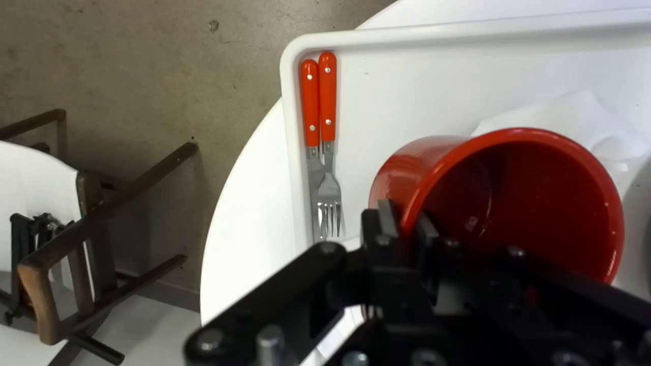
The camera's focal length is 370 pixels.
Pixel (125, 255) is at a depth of one hundred fifty-one centimetres.
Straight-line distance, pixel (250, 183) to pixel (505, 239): thirty-one centimetres.
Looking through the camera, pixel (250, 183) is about forty-four centimetres away.
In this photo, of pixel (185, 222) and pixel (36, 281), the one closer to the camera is pixel (36, 281).
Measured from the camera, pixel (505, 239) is twenty centimetres away.
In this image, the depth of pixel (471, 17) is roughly thirty-three centimetres.
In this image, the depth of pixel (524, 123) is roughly thirty-two centimetres.
